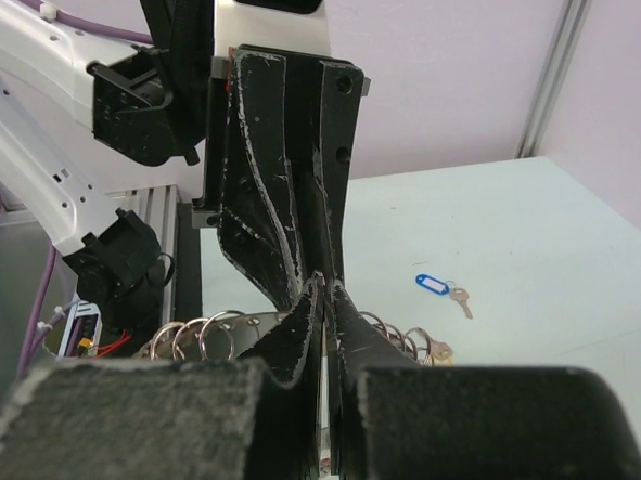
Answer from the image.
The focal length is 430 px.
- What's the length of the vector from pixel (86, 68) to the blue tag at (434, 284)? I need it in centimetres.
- Roughly 47.2 centimetres.
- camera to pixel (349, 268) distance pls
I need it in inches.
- It's 24.3 inches away.
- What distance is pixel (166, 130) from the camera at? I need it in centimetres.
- It's 28.4 centimetres away.
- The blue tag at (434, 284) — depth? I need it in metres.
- Close to 0.589 metres.
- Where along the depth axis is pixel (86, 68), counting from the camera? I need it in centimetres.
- It's roughly 29.2 centimetres from the lens.
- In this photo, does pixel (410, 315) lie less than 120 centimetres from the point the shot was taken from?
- Yes.
